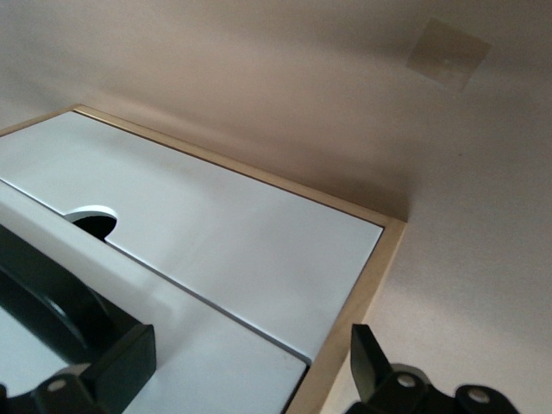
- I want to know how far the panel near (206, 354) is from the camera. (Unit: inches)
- 5.7 inches
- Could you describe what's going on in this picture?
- A tilted, close-up view shows white furniture panels framed by light wood edging, with a rounded cutout in the edge of one panel. A plain beige-grey wall with a small tan square on it is behind them. Black mechanical parts, probably belonging to the gripper, reach in from the bottom corners.
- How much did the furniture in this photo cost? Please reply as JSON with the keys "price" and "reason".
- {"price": null, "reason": "The photo can't tell how much the furniture cost."}
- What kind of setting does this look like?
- It looks like an indoor spot where a piece of furniture stands by a plain, pale wall.
